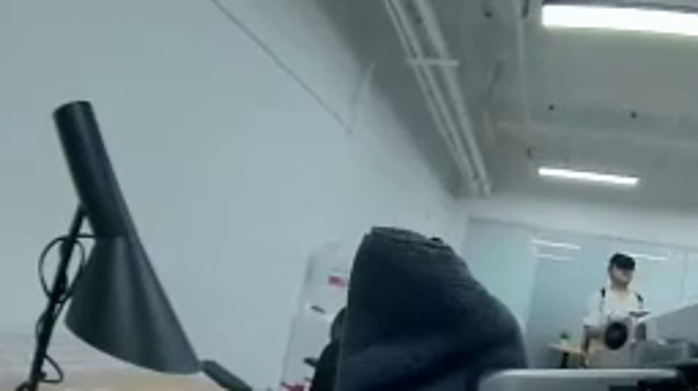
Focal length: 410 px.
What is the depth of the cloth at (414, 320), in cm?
18.5
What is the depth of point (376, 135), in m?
3.39
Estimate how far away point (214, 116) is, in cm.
173.8
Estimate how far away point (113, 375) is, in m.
0.92
